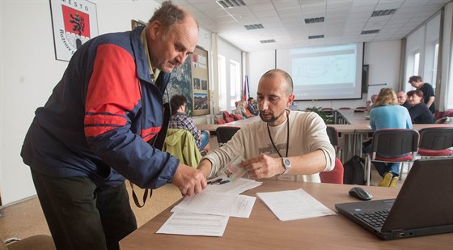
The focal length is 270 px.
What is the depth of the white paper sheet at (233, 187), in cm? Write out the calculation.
Edge pixels: (205, 190), (262, 182)
Real size ~ 26.7 cm
Size in pixels = sqrt((262 - 205)**2 + (190 - 182)**2) = 58 px
Depth = focal length * real size / size in pixels = 270 * 26.7 / 58 = 124.3 cm
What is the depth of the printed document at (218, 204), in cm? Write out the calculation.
Edge pixels: (180, 201), (253, 207)
Real size ~ 27.9 cm
Size in pixels = sqrt((253 - 180)**2 + (207 - 201)**2) = 73 px
Depth = focal length * real size / size in pixels = 270 * 27.9 / 73 = 103.2 cm
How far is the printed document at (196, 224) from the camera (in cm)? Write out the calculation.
Edge pixels: (163, 223), (226, 227)
Real size ~ 20.3 cm
Size in pixels = sqrt((226 - 163)**2 + (227 - 223)**2) = 63 px
Depth = focal length * real size / size in pixels = 270 * 20.3 / 63 = 87.0 cm
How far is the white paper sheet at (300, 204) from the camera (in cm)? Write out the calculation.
Edge pixels: (256, 193), (335, 214)
Real size ~ 31.1 cm
Size in pixels = sqrt((335 - 256)**2 + (214 - 193)**2) = 82 px
Depth = focal length * real size / size in pixels = 270 * 31.1 / 82 = 102.4 cm
